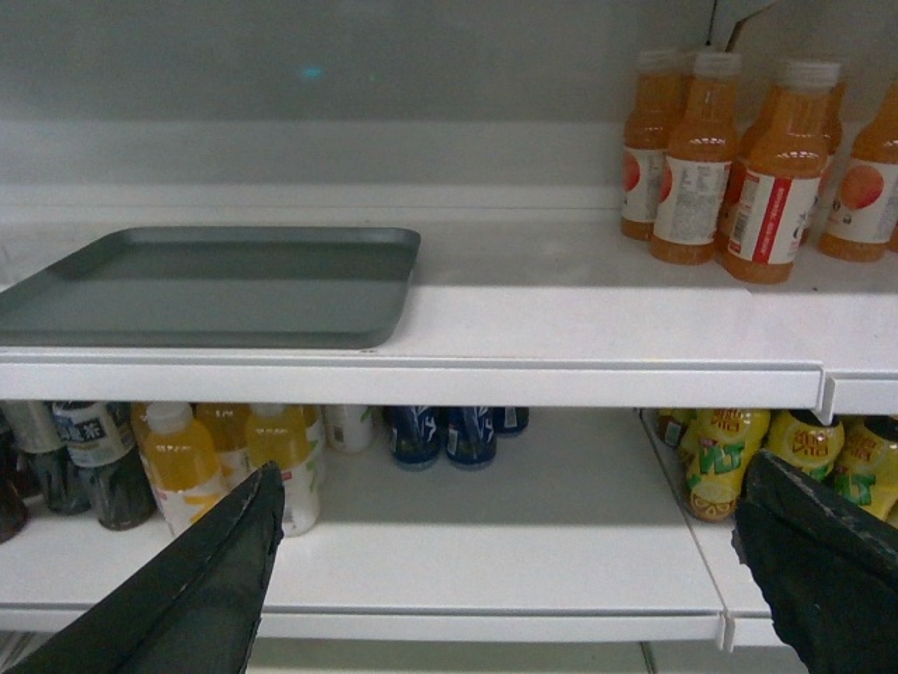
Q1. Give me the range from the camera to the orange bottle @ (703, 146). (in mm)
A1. approx. 539 millimeters

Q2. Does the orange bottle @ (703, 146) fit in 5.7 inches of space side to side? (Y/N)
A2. Y

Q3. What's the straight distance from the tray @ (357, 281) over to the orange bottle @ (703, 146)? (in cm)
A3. approx. 35.7 centimeters

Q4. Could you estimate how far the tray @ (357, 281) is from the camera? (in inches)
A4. approx. 21.2 inches

